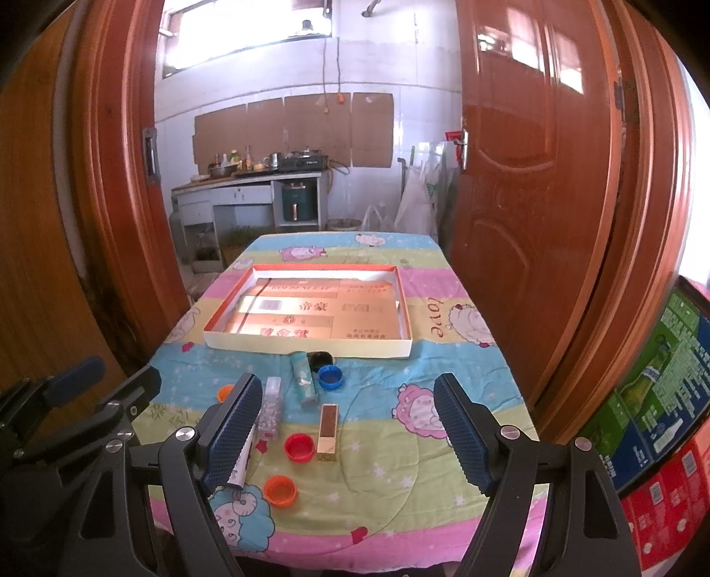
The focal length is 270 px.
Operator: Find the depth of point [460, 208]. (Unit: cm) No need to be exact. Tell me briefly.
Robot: The distance between the lens and point [460, 208] is 110 cm.
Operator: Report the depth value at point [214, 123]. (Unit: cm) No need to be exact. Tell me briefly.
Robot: Seen from the camera, point [214, 123] lies at a depth of 185 cm.
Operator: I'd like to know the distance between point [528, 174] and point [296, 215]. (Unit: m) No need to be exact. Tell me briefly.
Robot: Point [296, 215] lies at a distance from point [528, 174] of about 1.62 m.
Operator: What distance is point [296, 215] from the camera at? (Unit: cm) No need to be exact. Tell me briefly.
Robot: Along the camera's viewing axis, point [296, 215] is 190 cm out.
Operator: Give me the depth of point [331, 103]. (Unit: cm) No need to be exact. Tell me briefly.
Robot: Seen from the camera, point [331, 103] lies at a depth of 178 cm.
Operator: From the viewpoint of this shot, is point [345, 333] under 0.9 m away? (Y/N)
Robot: Y
